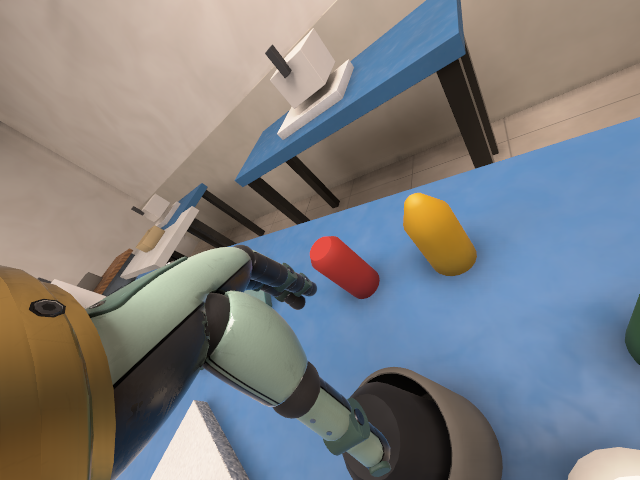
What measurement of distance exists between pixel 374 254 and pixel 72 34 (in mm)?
2624

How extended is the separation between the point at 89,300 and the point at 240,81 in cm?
157.9

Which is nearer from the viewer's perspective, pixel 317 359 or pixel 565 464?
pixel 565 464

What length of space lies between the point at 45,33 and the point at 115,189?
2078 mm

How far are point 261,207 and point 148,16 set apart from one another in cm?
163.8

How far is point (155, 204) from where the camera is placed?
2.22m

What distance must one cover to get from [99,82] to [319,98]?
2.14 metres

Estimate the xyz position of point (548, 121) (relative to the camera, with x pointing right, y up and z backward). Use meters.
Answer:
(1.090, 0.565, -1.168)

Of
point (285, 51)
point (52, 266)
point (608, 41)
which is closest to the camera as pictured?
point (608, 41)

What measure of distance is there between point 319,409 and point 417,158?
1.79 m

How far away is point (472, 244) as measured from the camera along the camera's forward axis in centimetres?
30.0

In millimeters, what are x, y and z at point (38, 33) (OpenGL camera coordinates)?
(-2000, 1467, -1739)

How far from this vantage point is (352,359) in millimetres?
337

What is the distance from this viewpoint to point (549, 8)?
973mm

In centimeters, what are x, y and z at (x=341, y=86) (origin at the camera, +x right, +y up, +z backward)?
(8.2, 58.7, -93.6)

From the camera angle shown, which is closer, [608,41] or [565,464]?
[565,464]

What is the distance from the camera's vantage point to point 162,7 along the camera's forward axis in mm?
1407

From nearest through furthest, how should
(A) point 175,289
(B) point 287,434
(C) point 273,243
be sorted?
1. (A) point 175,289
2. (B) point 287,434
3. (C) point 273,243

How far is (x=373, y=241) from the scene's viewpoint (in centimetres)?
42.9

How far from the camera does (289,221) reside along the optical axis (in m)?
2.36

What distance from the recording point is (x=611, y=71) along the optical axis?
3.553 ft

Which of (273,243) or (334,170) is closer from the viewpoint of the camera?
(273,243)

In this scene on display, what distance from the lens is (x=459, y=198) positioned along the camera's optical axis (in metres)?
0.36
